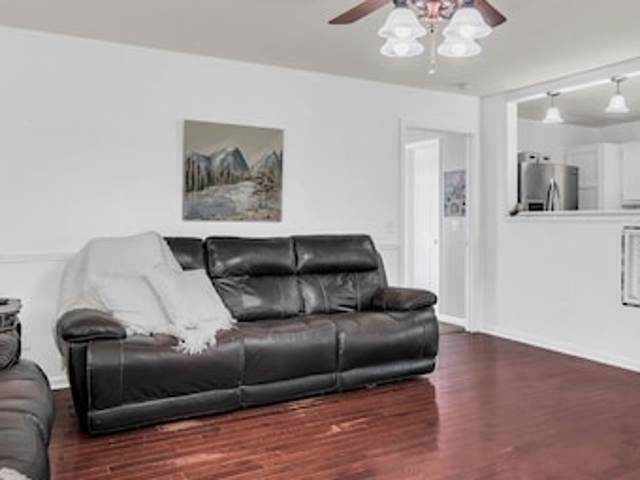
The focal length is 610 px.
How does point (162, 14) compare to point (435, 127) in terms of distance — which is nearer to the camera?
point (162, 14)

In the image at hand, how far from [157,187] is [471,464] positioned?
118 inches

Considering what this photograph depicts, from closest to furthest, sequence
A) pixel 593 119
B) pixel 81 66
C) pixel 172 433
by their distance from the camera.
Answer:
1. pixel 172 433
2. pixel 81 66
3. pixel 593 119

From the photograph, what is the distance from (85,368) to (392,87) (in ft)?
11.6

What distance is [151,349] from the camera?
11.6 ft

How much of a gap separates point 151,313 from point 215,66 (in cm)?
204

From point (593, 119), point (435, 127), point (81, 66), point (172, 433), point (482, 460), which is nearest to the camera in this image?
point (482, 460)

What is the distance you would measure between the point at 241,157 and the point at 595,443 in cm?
324

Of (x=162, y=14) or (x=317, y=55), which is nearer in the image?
(x=162, y=14)

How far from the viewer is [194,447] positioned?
3.25 meters

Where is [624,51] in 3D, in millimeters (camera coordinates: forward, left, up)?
(4189, -2214, 1372)

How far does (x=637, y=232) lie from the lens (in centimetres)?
445

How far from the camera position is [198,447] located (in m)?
3.24

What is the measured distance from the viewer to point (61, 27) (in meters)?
4.17

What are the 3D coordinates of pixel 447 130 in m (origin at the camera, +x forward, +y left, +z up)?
(5.85, -1.25, 1.07)

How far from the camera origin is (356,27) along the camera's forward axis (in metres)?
3.86

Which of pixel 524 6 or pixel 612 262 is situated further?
pixel 612 262

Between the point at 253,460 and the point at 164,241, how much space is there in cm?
186

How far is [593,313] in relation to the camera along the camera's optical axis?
4.85m

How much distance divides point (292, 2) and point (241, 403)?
2.36 metres

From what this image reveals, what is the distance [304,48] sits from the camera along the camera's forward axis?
4.42 m

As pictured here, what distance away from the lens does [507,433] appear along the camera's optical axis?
127 inches

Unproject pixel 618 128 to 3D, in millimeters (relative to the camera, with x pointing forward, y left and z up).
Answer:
(7313, -3771, 1403)
